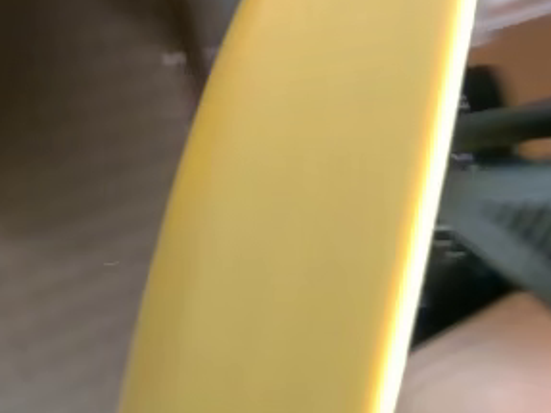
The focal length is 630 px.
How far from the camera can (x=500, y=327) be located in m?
0.586

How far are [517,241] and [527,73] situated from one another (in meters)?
0.421

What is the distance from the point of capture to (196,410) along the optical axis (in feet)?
0.195

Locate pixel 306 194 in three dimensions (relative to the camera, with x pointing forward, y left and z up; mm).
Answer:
(64, -3, 1)

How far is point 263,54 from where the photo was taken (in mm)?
72

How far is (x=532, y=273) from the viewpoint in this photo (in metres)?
0.183

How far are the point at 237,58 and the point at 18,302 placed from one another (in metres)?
0.275

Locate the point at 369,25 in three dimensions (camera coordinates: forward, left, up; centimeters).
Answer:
(7.0, -1.0, 1.9)

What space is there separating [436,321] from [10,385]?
349mm

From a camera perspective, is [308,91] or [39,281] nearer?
[308,91]

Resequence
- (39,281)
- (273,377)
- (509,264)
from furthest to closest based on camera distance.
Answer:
(39,281), (509,264), (273,377)

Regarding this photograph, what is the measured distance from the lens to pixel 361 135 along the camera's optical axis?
0.216 ft

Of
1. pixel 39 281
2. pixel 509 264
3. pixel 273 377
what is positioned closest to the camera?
pixel 273 377

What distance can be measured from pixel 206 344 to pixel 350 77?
0.031 meters

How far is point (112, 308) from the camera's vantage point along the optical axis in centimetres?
34.2

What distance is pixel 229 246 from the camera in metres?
0.064

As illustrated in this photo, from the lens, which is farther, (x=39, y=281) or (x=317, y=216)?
(x=39, y=281)

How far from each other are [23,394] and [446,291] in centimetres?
35.9

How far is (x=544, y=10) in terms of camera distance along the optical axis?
22.97 inches

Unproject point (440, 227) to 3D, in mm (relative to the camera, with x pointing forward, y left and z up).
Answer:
(181, -44, -6)

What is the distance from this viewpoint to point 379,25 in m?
0.070

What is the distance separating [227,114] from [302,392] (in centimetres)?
3.1
